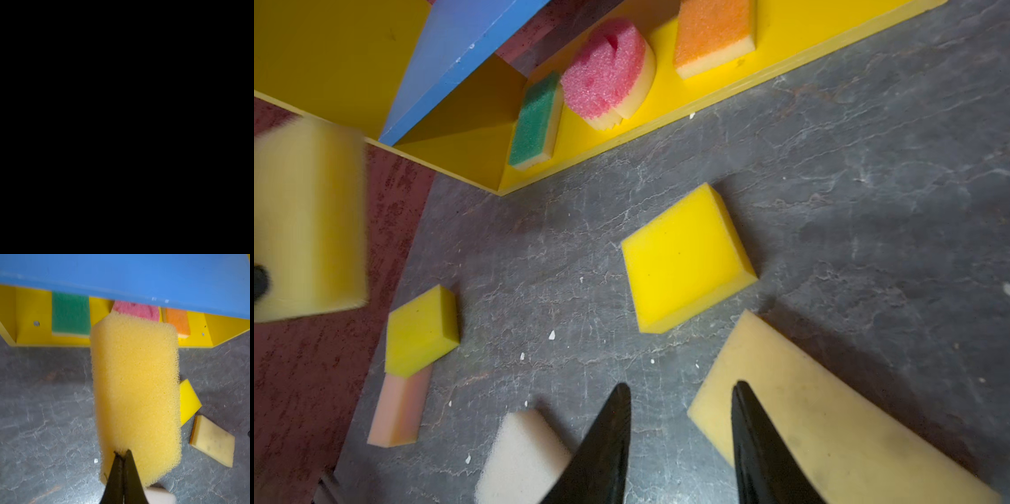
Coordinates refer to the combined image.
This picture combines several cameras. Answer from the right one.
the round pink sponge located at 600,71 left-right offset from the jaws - Left by 68 mm.
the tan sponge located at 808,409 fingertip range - 89 mm.
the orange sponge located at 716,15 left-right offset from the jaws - Right by 38 mm.
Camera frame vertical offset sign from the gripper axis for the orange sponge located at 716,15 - Up.
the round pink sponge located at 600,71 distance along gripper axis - 262 mm.
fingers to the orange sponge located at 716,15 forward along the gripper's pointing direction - 236 mm.
